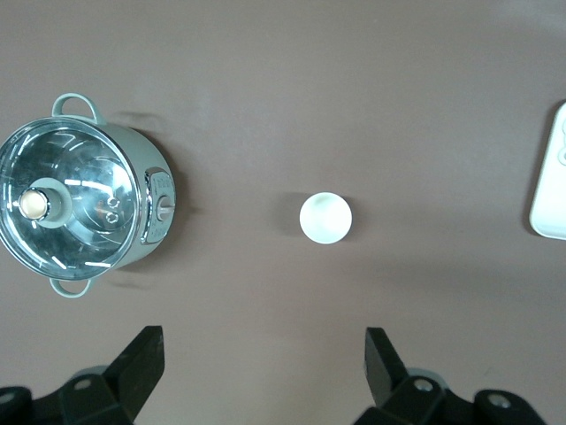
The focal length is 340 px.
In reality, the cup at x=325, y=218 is eight centimetres wide.
